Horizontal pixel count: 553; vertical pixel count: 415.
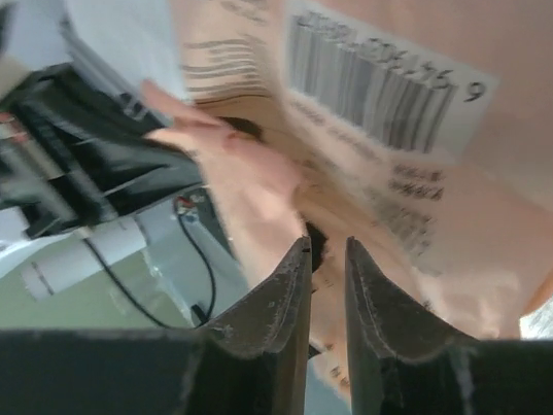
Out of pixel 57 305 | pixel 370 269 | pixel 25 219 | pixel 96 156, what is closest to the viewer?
pixel 370 269

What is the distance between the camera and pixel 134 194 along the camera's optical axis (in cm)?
32.7

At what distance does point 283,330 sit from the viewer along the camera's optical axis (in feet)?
0.254

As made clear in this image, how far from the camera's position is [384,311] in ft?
0.278

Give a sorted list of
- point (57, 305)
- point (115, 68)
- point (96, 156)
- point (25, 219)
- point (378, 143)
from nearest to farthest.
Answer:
point (378, 143) → point (96, 156) → point (25, 219) → point (115, 68) → point (57, 305)

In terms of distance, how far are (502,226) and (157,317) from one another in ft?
3.201

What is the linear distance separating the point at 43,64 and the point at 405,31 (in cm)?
71.7

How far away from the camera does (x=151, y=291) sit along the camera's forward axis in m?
1.018

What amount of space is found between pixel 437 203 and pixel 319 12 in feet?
0.226

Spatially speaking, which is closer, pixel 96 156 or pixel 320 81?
pixel 320 81

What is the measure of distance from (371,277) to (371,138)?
52 millimetres

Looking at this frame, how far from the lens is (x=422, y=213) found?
0.134 metres

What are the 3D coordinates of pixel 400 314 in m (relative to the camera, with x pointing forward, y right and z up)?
(0.083, 0.024, -0.020)

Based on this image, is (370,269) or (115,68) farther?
(115,68)

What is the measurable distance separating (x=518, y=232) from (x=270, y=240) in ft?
0.371

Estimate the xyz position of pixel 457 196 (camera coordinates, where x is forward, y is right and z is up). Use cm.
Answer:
(12.8, 5.5, 0.3)

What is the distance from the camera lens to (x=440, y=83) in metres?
0.119

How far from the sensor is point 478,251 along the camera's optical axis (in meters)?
0.126

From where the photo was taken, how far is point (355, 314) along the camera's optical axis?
86 mm

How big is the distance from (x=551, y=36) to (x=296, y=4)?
0.259ft

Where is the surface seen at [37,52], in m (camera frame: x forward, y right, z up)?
(0.688, -0.346, 0.228)

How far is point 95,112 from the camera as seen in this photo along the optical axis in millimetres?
304

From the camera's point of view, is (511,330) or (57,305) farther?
(57,305)
